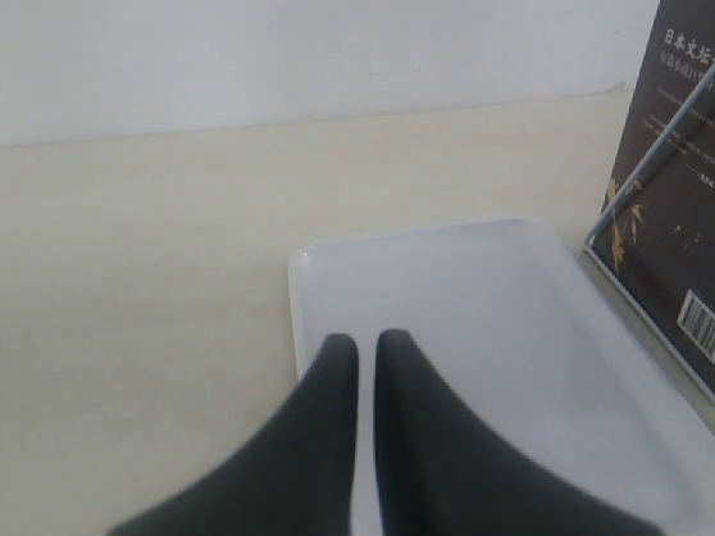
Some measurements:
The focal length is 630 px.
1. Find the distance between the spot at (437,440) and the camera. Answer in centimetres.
I'd say 7.9 centimetres.
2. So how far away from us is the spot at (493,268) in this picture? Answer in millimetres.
The spot at (493,268) sits about 446 millimetres away.
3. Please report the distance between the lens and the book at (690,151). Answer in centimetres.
It's 34.8 centimetres away.
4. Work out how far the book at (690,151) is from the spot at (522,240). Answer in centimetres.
About 14.3 centimetres, straight-line.
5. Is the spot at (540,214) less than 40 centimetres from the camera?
Nope.
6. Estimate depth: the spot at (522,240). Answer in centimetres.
The spot at (522,240) sits about 46.9 centimetres away.
